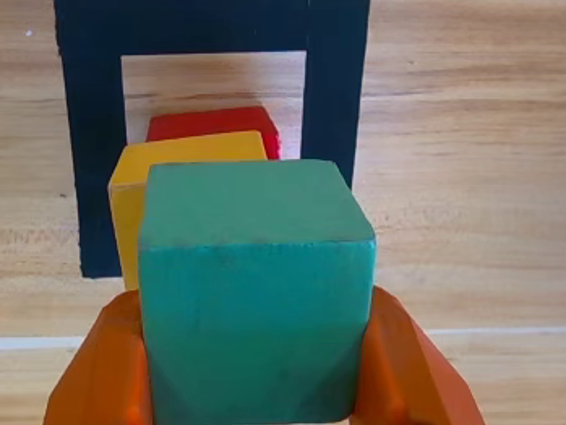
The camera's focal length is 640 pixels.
measured depth of the spot at x=184, y=383	11.2 cm
the spot at x=516, y=60 distance from lens	23.4 cm
the spot at x=128, y=305 depth estimate	12.1 cm
more distant: the spot at x=77, y=55 or the spot at x=162, y=309	The spot at x=77, y=55
depth at the spot at x=445, y=229	25.4 cm
